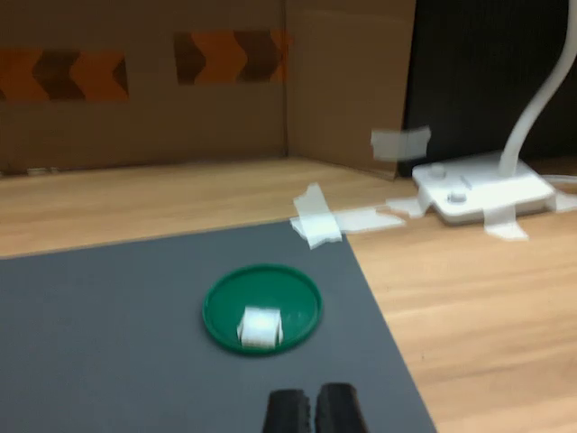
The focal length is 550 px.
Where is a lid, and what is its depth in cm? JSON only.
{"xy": [271, 286], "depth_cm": 42.5}
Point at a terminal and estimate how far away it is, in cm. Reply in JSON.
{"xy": [260, 326], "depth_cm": 38.2}
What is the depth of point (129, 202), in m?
0.534
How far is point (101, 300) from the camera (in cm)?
42.0
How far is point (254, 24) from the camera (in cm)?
52.1
